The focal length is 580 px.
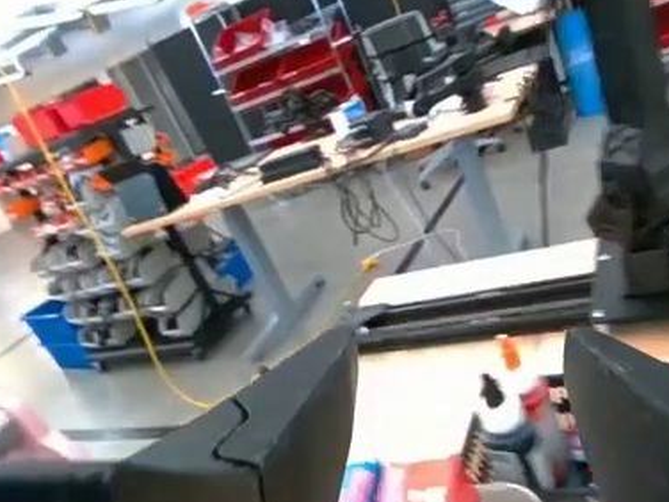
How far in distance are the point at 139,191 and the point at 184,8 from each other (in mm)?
3125

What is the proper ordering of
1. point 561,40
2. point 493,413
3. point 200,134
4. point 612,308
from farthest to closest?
1. point 200,134
2. point 561,40
3. point 612,308
4. point 493,413

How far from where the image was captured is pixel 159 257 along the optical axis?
3021 millimetres

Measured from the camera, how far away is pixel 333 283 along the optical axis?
3.134 metres

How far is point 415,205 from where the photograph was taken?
3396 mm

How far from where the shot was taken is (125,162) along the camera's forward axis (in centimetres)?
272.3

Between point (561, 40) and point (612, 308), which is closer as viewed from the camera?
point (612, 308)

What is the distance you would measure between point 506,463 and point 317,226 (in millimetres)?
3794

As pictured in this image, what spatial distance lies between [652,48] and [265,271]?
103.03 inches

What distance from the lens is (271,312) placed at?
3.189 metres

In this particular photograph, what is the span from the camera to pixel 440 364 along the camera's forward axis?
59.7 centimetres

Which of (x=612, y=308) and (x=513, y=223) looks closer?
(x=612, y=308)

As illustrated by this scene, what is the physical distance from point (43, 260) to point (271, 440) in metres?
3.507

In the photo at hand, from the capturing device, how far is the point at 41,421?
0.323 m

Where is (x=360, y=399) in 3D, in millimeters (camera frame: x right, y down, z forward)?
(28, 156, 604)

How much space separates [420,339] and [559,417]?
0.248m

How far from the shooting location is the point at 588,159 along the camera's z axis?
10.059 ft

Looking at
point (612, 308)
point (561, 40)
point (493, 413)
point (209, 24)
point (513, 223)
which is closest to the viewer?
point (493, 413)

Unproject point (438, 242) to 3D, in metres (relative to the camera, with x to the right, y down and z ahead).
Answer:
(0.554, -0.041, 3.009)

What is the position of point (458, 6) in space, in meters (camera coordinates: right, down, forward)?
(0.894, -1.762, 4.076)

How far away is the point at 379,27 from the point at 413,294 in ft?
10.672

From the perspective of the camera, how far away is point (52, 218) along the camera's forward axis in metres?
3.192

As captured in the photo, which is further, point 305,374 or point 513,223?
point 513,223
